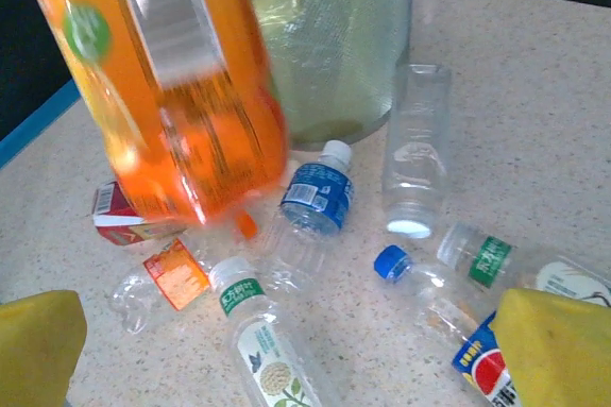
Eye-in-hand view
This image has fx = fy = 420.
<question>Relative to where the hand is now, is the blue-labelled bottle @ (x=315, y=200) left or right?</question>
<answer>right</answer>
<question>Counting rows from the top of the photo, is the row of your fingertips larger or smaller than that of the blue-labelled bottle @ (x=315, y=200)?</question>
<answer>larger</answer>
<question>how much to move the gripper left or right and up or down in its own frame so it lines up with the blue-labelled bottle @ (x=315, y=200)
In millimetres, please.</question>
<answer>28 right; 134 down</answer>
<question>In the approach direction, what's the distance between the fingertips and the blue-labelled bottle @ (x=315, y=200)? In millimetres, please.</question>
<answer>258</answer>
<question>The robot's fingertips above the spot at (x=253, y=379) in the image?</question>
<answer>yes</answer>
